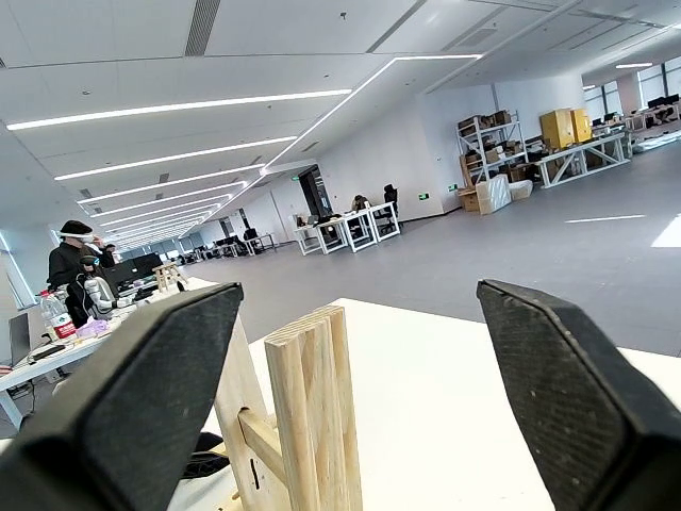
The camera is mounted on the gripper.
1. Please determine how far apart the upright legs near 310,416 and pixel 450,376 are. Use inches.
14.2in
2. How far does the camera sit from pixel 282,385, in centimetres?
14.8cm
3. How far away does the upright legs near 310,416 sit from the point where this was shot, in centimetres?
16.1cm
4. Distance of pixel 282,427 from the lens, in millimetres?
155mm
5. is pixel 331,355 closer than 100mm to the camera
nope
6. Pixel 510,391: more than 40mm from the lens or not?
yep
